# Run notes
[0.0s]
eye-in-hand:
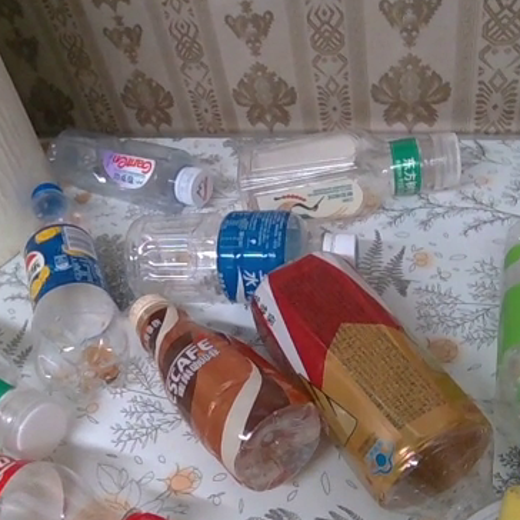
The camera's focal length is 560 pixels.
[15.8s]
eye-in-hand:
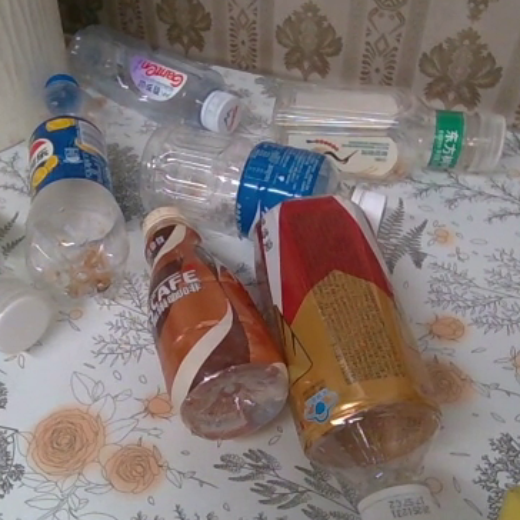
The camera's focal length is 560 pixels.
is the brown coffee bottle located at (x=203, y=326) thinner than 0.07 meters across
Yep
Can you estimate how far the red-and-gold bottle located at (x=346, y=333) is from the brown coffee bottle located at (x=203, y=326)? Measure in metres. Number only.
0.067
